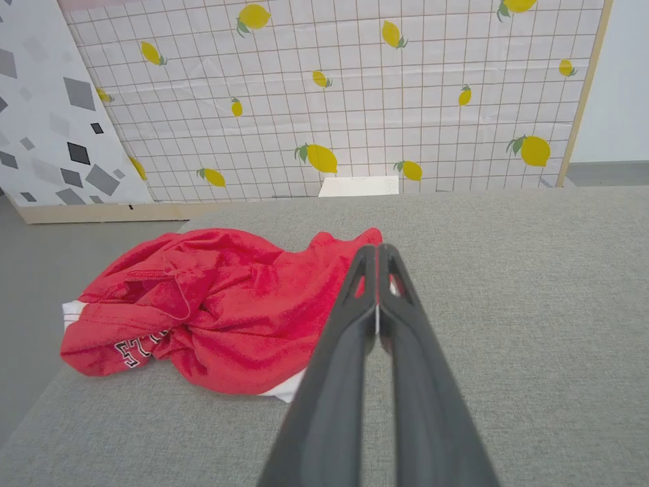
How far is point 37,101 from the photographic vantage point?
0.974m

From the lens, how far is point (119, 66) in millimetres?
882

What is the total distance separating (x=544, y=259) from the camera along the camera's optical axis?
0.303 metres

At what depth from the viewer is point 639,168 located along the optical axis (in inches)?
38.21

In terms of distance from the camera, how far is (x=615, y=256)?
290 mm

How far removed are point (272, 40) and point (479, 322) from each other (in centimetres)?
80.1

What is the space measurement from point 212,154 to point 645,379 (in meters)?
1.042

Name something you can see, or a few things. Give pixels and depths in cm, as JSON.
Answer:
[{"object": "garment", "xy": [222, 304], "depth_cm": 29.1}]

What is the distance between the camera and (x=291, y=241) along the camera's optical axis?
15.79 inches

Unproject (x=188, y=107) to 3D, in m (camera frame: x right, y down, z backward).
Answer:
(-0.369, -0.371, -0.928)

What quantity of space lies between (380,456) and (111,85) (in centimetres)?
108.4

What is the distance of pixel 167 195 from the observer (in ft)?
3.718

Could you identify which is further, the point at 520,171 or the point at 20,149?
the point at 20,149

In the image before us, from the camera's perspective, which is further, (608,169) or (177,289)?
(608,169)

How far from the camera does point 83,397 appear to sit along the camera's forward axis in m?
0.285

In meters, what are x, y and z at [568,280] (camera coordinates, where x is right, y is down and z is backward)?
(0.219, 0.034, -0.278)

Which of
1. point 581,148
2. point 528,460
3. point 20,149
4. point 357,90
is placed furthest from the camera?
point 20,149

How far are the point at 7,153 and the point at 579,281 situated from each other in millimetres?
1520
